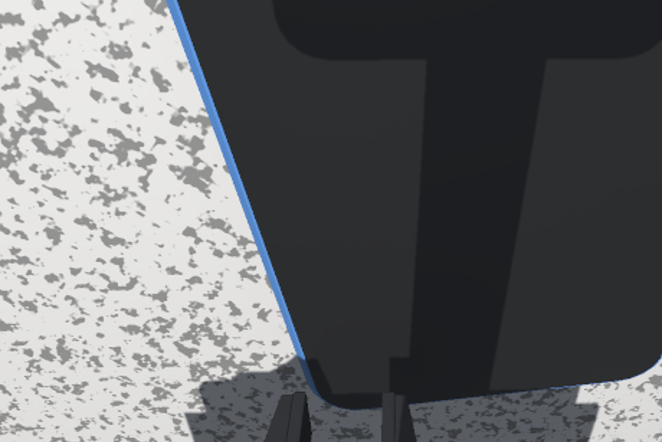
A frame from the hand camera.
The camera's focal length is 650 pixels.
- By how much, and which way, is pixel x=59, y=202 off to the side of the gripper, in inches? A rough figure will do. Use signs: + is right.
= -2
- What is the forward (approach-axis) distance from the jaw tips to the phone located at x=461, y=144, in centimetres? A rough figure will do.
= 1
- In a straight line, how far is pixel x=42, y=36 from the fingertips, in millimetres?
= 79
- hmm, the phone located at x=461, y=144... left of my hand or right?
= right
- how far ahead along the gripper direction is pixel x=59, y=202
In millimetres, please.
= 17
